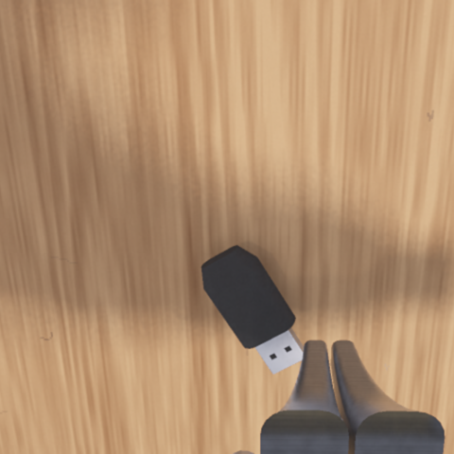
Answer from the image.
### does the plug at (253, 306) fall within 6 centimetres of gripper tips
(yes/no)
yes

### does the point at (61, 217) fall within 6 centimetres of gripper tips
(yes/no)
no

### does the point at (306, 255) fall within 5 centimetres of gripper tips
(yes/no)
yes

